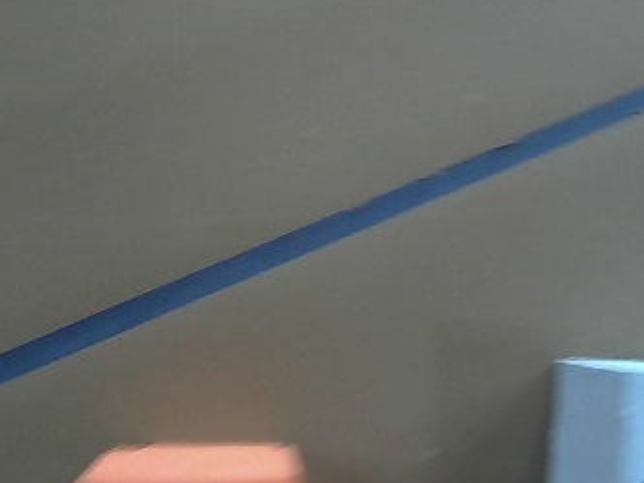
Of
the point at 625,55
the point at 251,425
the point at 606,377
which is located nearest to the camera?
the point at 606,377

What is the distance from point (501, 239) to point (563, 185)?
33 mm

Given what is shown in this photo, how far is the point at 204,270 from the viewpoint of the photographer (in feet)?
1.083

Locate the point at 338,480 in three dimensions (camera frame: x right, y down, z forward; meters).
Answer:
(0.006, 0.087, 0.330)

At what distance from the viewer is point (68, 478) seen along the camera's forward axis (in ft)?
1.053

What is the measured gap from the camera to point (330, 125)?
0.338 m

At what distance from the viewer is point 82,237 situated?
327 millimetres

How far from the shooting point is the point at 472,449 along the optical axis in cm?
33.6

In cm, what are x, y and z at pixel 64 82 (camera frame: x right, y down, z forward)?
(-9.1, -5.7, 32.9)

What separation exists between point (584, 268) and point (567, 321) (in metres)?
0.022

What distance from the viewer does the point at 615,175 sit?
34.8 centimetres

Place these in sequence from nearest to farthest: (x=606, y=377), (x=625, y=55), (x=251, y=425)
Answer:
(x=606, y=377), (x=251, y=425), (x=625, y=55)

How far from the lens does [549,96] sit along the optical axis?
0.347 metres

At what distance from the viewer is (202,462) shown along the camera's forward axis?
294 mm

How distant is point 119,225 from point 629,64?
20.6cm

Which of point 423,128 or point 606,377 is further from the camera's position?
point 423,128

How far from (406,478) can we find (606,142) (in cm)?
15.1

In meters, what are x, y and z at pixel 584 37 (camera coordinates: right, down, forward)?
(0.104, -0.081, 0.350)

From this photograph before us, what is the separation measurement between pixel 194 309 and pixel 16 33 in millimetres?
116

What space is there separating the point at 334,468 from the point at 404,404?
0.035 metres

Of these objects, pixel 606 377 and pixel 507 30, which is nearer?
pixel 606 377

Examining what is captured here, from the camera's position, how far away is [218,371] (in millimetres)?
328
